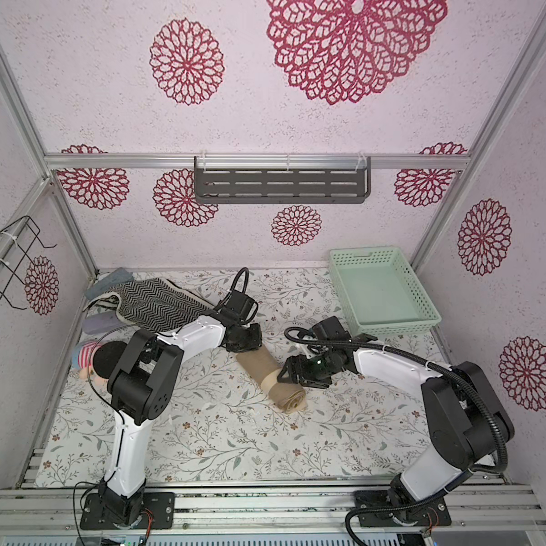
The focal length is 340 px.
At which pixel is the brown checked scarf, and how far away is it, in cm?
(290, 398), 84.7 cm
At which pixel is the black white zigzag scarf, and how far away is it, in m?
(149, 305), 1.062 m
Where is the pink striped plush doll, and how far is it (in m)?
(83, 353), 0.934 m
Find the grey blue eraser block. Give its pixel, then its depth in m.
(120, 276), 1.186 m
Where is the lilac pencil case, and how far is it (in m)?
(102, 322), 1.069 m
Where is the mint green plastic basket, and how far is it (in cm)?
(380, 293), 117.6 cm
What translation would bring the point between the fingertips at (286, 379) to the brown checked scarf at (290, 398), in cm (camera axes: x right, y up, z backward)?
-0.1, -3.4, 6.0
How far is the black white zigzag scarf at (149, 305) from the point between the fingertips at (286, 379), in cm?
48.0
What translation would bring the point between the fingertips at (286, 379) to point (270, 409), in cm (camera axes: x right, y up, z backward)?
-4.5, -8.1, 0.2
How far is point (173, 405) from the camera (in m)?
0.918
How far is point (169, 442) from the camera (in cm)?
85.3
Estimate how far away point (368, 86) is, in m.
0.822
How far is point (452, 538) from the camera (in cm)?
72.6
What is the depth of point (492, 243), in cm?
90.3
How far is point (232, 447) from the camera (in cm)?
84.8
